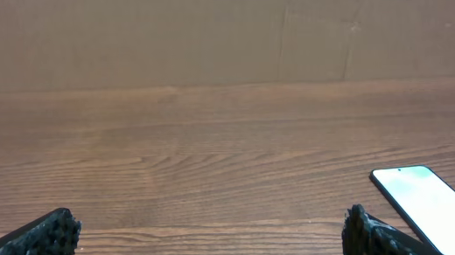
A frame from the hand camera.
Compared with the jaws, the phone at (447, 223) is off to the right.
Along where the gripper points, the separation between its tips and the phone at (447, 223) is 14.1 centimeters.
